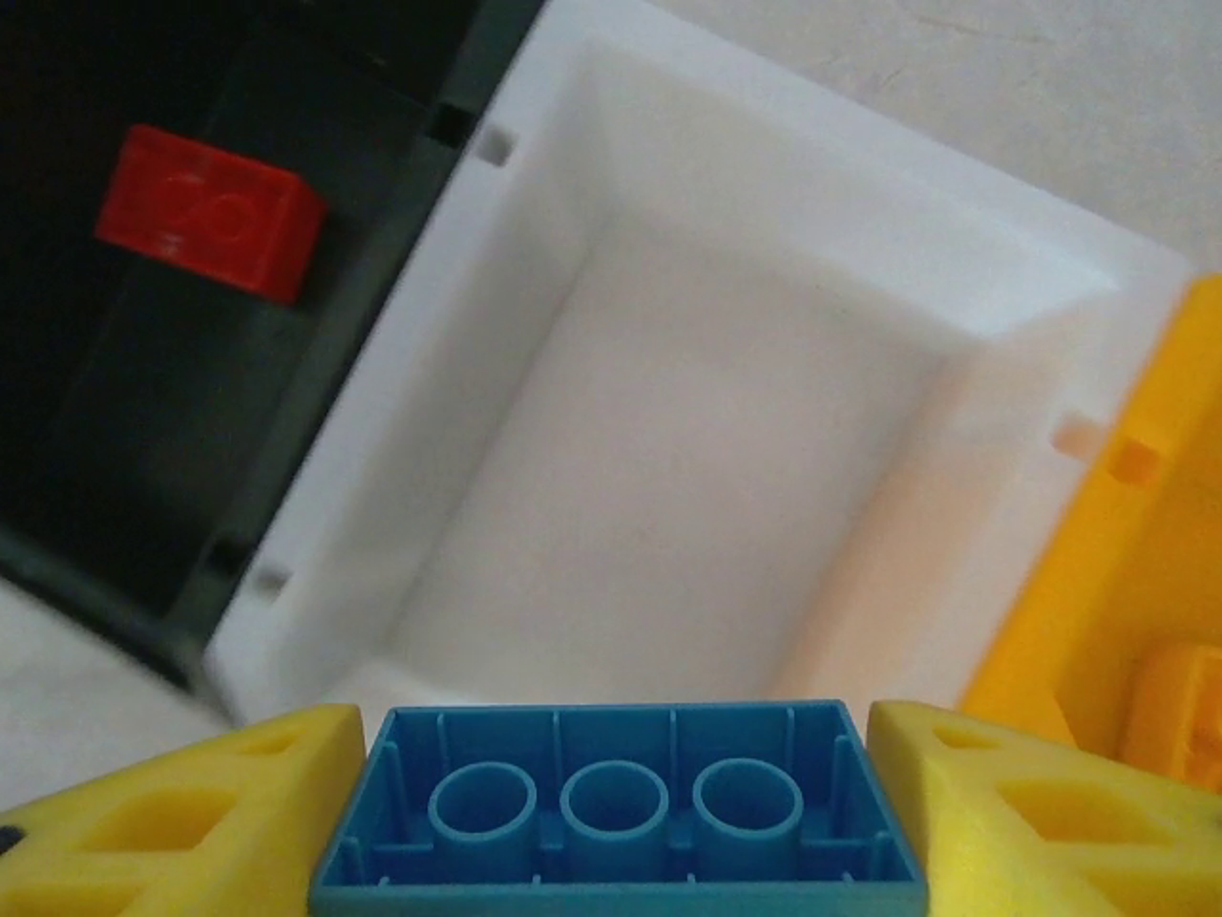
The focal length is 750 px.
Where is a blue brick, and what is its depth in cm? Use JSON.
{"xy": [615, 810], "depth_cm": 9.5}
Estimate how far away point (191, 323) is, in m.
0.219
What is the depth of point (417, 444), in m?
0.157
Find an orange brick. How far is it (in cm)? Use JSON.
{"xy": [1184, 719], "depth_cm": 17.3}
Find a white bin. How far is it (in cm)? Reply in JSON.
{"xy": [478, 325], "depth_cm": 15.5}
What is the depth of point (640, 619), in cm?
20.6
